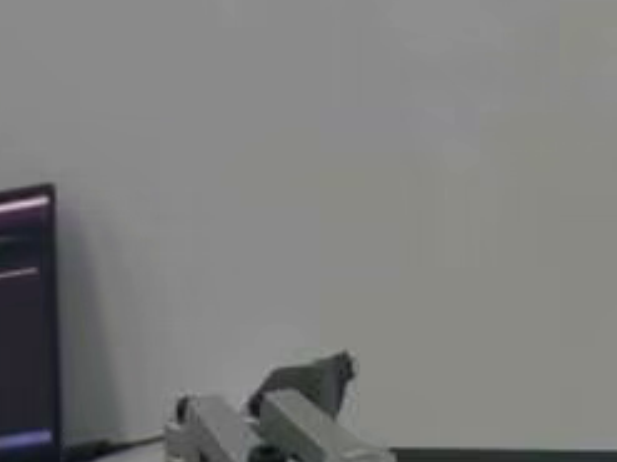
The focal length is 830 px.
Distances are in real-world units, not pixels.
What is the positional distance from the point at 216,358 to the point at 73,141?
0.795ft

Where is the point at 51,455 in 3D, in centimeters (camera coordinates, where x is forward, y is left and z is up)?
(76.1, 20.9, -18.7)

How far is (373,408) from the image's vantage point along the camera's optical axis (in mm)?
746

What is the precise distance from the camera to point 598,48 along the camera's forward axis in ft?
2.187

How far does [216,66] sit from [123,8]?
4.15 inches

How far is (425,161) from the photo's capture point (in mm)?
719

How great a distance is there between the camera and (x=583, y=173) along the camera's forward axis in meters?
0.677

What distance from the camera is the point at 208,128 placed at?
78.1 cm

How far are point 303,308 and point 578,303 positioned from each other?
245 millimetres

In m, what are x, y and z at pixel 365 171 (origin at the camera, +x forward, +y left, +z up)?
(0.737, -0.053, 0.053)

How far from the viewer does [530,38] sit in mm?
685

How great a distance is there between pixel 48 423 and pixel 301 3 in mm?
422

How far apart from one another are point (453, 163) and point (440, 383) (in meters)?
0.193

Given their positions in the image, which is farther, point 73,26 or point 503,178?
point 73,26

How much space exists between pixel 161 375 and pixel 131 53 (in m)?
0.297

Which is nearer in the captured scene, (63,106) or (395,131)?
(395,131)

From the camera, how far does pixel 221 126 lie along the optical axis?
77.7 centimetres

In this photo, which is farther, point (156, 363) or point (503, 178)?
point (156, 363)

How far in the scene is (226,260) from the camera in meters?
0.782

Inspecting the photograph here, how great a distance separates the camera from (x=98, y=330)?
32.41 inches

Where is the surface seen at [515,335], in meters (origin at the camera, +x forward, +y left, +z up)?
(0.703, -0.180, -0.092)
